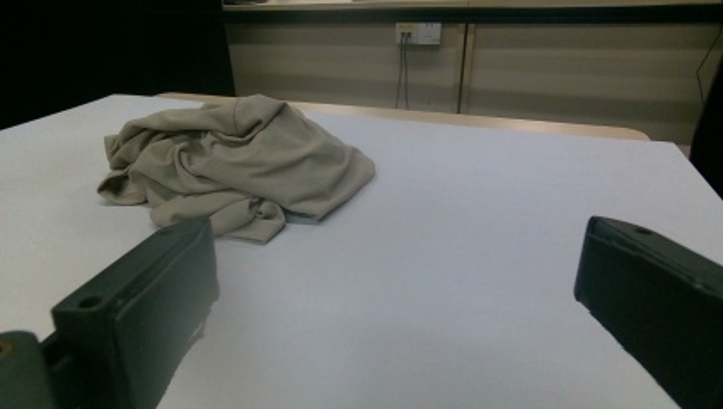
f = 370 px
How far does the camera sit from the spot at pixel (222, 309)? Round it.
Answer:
21 centimeters
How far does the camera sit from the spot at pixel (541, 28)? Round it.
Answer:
134 centimeters
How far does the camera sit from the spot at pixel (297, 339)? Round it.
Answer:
19 centimeters
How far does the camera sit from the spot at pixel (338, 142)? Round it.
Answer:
32 centimeters
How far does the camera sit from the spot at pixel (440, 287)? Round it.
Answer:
22 centimeters
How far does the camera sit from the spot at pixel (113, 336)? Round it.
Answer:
6 centimeters
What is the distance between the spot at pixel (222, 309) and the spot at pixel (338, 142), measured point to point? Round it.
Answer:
17 centimeters
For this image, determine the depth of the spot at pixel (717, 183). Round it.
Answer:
108 centimeters
